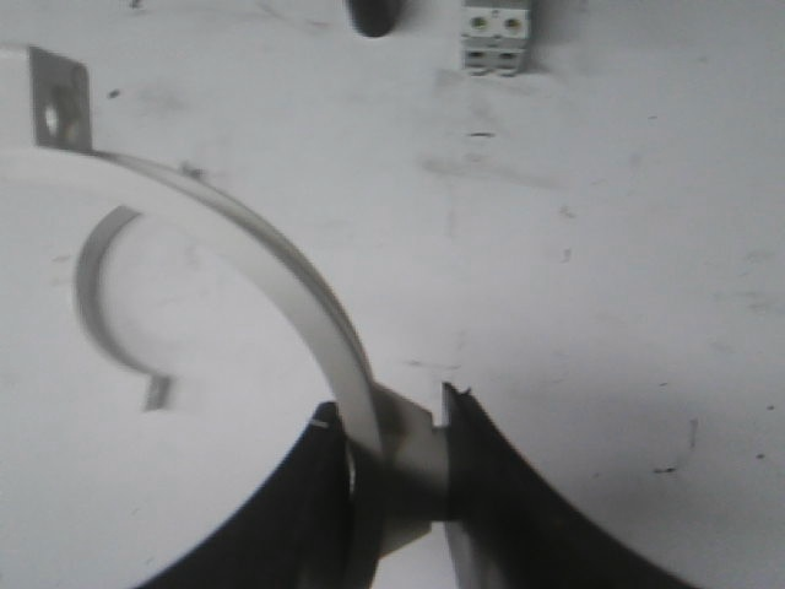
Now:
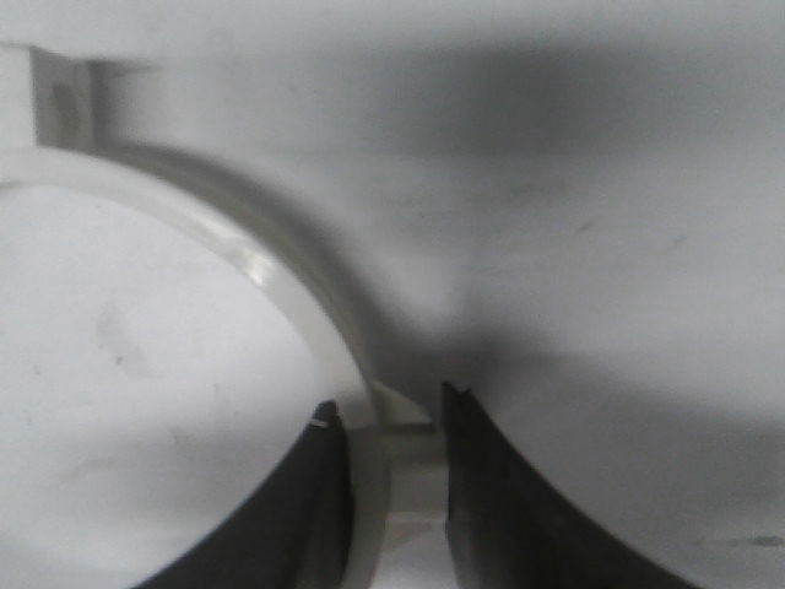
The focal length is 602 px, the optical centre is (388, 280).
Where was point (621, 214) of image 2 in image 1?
[368, 235]
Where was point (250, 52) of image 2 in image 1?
[256, 172]
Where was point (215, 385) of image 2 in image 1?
[220, 278]
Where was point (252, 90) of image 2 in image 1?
[254, 182]
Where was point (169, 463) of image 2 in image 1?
[197, 305]
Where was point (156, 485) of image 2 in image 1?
[190, 313]
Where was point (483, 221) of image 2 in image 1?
[321, 232]
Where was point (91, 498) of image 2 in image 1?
[166, 315]
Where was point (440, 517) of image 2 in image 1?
moved
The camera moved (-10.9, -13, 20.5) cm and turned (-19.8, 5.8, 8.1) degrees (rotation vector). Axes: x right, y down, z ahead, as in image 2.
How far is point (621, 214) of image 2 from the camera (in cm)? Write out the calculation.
Match in image 1: (368, 235)
Lens distortion: small
Corrected for the turn = (368, 235) rotated by (19.8, -5.8, -8.1) degrees = (279, 18)
Disparity in x = 279 - 621 = -342 px
Pixels from centre = 279 - 388 = -109 px
Depth = (focal length * move right - pixels from centre * move ahead) / disparity = (602 * (-10.9) - (-109) * 20.5) / (-342) = (-6561.8 - (-2234.5)) / (-342) = -4327.3 / (-342) = 12.7 cm
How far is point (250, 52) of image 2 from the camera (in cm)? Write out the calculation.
Match in image 1: (256, 172)
Lens distortion: small
Corrected for the turn = (256, 172) rotated by (19.8, -5.8, -8.1) degrees = (135, -45)
Disparity in x = 135 - 250 = -115 px
Pixels from centre = 135 - 388 = -253 px
Depth = (focal length * move right - pixels from centre * move ahead) / disparity = (602 * (-10.9) - (-253) * 20.5) / (-115) = (-6561.8 - (-5186.5)) / (-115) = -1375.3 / (-115) = 12.0 cm
